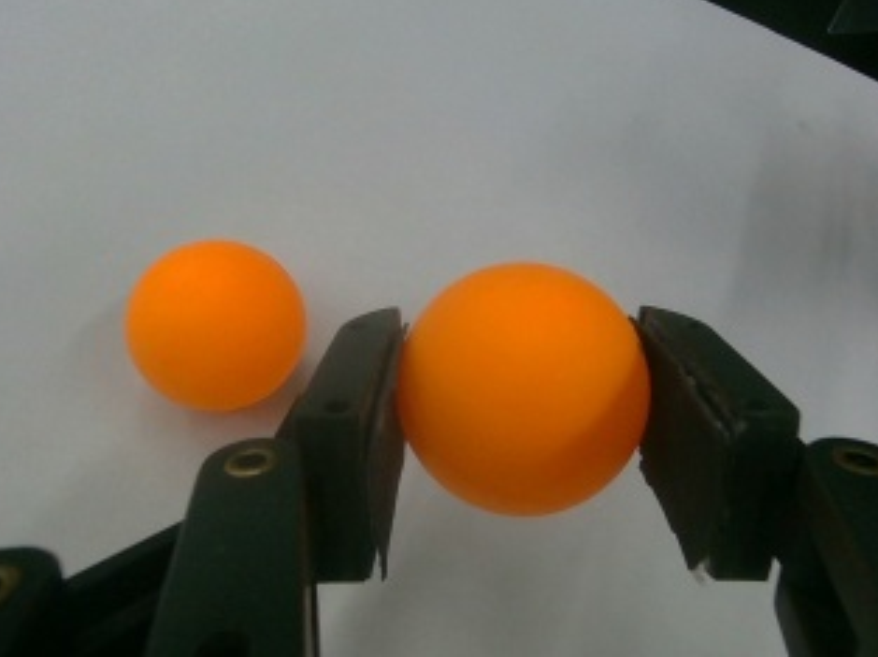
Let's figure out how wide the orange ball at x=214, y=313 is. Measure in meters. Digits only.
0.038
